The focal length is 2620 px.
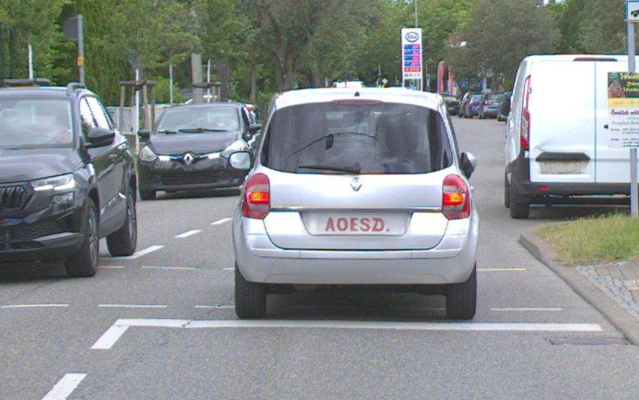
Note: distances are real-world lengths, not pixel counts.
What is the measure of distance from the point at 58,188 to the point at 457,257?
545cm

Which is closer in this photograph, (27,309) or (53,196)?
(27,309)

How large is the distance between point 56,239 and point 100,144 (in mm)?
2149

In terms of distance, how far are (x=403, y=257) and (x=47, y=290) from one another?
4.99 m

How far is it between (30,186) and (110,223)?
29.7 inches

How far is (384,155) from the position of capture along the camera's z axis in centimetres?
1705

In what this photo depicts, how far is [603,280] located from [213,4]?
47.1 metres

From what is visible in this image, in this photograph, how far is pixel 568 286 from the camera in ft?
69.8

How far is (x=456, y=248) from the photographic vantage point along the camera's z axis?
16.9 meters

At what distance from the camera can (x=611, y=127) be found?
101 feet

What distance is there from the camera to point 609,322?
18.2 m

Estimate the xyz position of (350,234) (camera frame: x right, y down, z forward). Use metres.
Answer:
(0.20, 0.22, 16.93)

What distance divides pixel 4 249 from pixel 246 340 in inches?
200

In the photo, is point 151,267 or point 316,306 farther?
point 151,267

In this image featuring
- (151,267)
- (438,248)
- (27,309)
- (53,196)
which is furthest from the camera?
(151,267)

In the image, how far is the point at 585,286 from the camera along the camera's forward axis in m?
21.3

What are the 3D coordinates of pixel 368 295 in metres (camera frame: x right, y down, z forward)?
(0.32, 0.61, 16.95)

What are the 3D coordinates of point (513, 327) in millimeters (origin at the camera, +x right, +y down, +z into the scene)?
(1327, 869, 17917)

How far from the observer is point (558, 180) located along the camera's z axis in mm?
30887

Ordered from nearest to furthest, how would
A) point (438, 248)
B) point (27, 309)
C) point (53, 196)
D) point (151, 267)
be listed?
point (438, 248)
point (27, 309)
point (53, 196)
point (151, 267)

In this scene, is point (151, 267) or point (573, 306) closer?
point (573, 306)

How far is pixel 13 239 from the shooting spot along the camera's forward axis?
21.5 meters

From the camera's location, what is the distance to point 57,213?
847 inches
